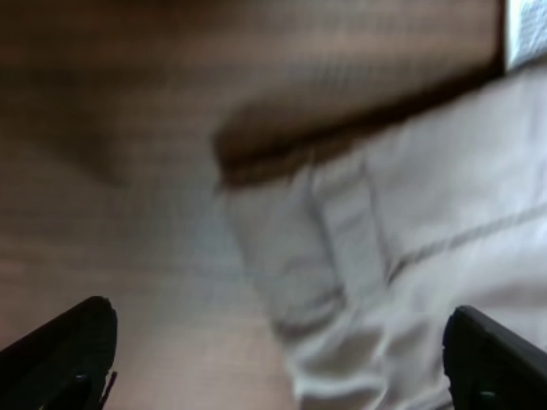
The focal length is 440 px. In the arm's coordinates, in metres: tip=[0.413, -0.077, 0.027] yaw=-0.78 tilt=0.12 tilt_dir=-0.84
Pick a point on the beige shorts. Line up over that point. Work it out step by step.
Beige shorts: at (521, 208)
Going straight down, the gripper lands at: (265, 231)
Error right in the picture ≈ 0.078 m
Error up in the picture ≈ 0.004 m
Picture right, in the arm's axes = (cos(yaw), sin(yaw)) = (cos(-0.78), sin(-0.78)) = (0.711, -0.703)
Picture up, in the arm's axes = (-sin(yaw), cos(yaw)) = (0.703, 0.711)
Move = error right × picture right + error up × picture up = 0.078 × (0.711, -0.703) + 0.004 × (0.703, 0.711) = (0.058, -0.052) m
Target = tip + move = (0.413, -0.077) + (0.058, -0.052) = (0.471, -0.129) m
Length of the move = √(0.058² + (-0.052)²) = 0.078 m
Lined up before the move (within 0.02 m)? 0.078 ≥ 0.02, so no
